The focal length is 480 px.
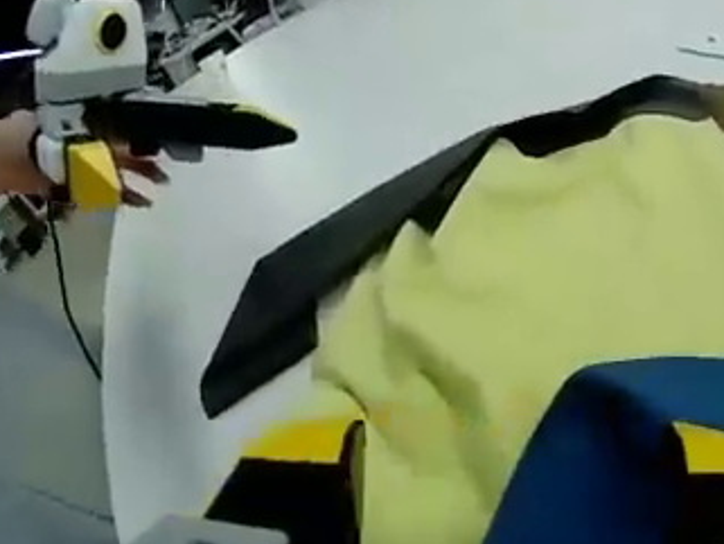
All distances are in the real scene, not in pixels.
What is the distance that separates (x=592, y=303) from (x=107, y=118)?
30.6 centimetres

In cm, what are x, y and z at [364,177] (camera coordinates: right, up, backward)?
(0.1, 7.5, -37.7)

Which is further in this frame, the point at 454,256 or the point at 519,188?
the point at 519,188

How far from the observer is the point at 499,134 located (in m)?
0.276

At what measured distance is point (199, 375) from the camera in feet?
0.960

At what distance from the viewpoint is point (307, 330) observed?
267mm

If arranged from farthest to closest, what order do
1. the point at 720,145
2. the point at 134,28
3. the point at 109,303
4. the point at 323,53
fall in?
the point at 323,53 > the point at 109,303 > the point at 134,28 > the point at 720,145

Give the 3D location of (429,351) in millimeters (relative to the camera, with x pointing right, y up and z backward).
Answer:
(25, -31, -183)

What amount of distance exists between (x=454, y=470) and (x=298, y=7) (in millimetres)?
5355

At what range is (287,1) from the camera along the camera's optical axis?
4517 millimetres

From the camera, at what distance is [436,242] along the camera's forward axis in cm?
23.5

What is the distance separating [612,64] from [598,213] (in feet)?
0.702

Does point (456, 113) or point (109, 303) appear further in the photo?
point (109, 303)

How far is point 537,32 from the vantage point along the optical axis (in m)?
0.466

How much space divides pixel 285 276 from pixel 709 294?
23.0 centimetres

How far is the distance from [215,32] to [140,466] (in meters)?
4.934

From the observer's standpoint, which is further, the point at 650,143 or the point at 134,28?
the point at 134,28

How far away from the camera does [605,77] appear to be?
0.330 m

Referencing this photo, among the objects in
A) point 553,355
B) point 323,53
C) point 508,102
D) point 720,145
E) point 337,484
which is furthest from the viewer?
point 323,53

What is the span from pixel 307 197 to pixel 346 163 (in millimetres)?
48

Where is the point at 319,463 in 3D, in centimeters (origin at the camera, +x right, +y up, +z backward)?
(-1.1, -3.9, -9.3)

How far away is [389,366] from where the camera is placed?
201 millimetres

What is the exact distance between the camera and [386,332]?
0.673 ft
